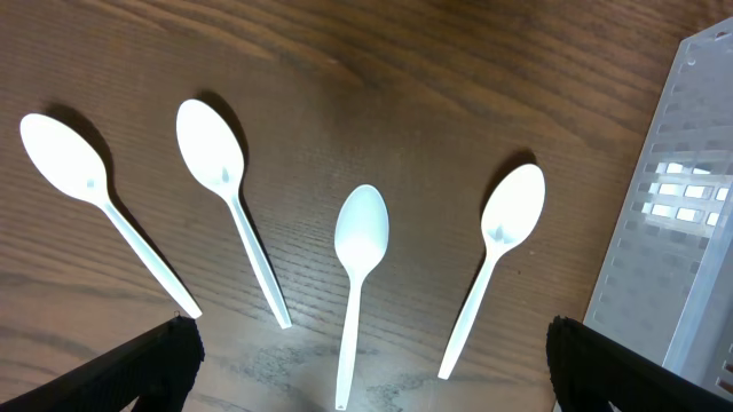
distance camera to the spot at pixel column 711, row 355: 280 mm
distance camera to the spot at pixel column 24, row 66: 245 mm
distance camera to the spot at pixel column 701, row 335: 280 mm
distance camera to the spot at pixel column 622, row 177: 264 mm
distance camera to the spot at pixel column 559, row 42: 251 mm
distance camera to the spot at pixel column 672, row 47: 253 mm
